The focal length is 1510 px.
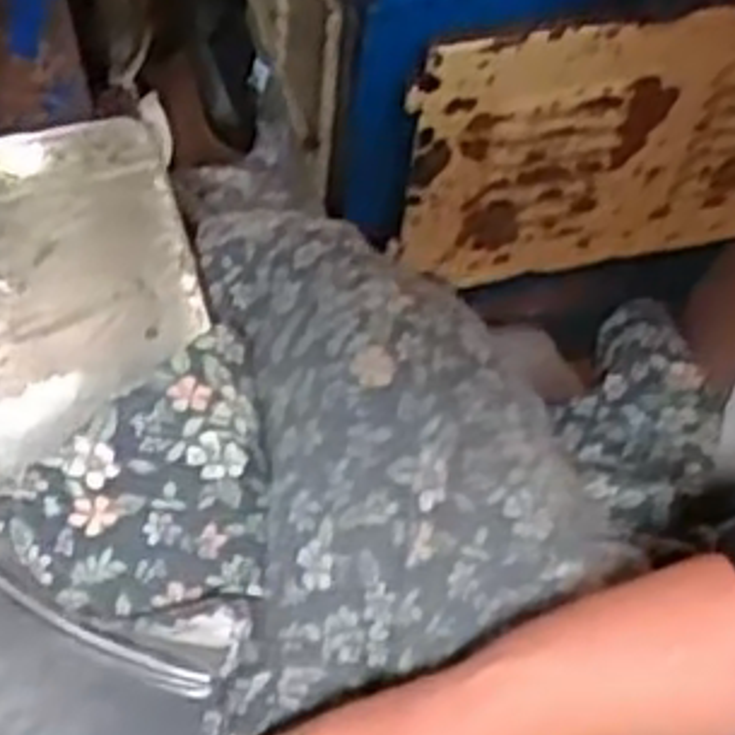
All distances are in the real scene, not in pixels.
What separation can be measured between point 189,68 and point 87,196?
600 millimetres

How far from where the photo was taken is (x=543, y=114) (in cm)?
113.7

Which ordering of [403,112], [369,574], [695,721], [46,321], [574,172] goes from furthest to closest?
[574,172] → [403,112] → [46,321] → [369,574] → [695,721]

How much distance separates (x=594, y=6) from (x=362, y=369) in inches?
22.05

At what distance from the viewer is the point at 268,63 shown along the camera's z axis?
4.115 feet

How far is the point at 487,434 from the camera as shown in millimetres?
579

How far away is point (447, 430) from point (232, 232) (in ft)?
0.609

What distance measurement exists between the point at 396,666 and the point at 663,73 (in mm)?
724

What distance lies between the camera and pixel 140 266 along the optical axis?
2.160 ft

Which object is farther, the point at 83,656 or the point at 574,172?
the point at 574,172

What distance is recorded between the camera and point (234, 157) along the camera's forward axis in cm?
123.1

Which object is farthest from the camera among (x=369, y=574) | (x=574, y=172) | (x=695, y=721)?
(x=574, y=172)

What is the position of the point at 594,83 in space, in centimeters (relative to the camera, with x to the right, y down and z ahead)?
(16.9, -21.2, 112.6)

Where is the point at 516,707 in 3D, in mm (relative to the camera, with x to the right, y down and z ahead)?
(46, 105, 465)

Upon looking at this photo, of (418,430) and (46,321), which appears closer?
(418,430)

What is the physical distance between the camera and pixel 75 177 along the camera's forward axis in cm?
68.3

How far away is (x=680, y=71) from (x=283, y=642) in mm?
727

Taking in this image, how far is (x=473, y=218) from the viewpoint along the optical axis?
122.5 centimetres

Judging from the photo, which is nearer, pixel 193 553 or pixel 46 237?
pixel 193 553

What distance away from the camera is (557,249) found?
1301 mm

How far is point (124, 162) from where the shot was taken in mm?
688

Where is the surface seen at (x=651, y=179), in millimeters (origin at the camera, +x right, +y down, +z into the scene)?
(236, -156, 1254)

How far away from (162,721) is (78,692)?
0.034m
